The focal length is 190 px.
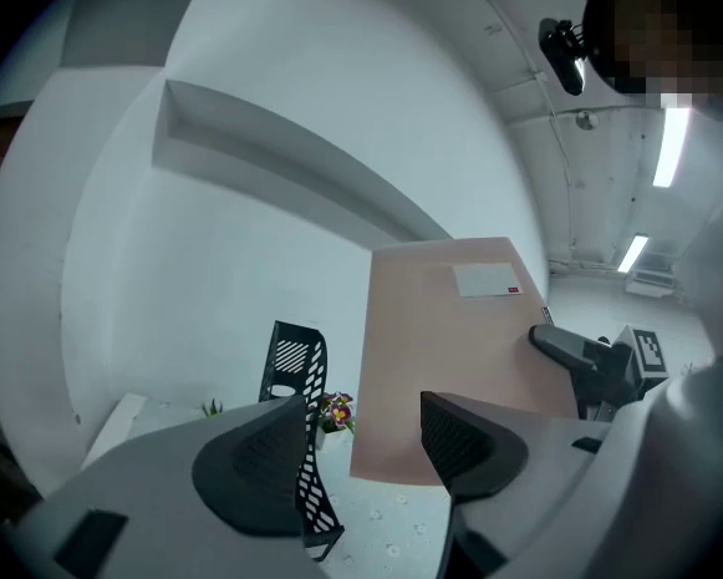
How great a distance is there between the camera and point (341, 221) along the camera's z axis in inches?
23.84

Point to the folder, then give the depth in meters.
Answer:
(439, 354), 0.190 meters

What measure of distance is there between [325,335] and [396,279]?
16.48 inches

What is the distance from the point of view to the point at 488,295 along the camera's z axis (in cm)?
21.3

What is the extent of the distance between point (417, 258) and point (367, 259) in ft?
1.331

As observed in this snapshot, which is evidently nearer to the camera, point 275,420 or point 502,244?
point 275,420

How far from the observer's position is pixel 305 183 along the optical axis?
52.5 centimetres

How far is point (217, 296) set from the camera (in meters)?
0.422

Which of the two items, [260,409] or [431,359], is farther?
[431,359]

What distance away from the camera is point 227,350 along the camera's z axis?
0.437m

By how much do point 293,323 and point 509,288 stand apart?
0.535 m

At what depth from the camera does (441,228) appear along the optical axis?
65.8 centimetres

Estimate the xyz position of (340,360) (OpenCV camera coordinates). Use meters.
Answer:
(-0.077, 0.258, 0.650)

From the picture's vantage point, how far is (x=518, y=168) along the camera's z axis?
1.308 meters

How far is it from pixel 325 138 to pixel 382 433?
0.563 m

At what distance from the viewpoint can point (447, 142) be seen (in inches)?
25.03

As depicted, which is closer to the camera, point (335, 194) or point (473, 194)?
point (335, 194)

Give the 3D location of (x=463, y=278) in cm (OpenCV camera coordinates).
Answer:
(13.9, -1.7, 23.8)
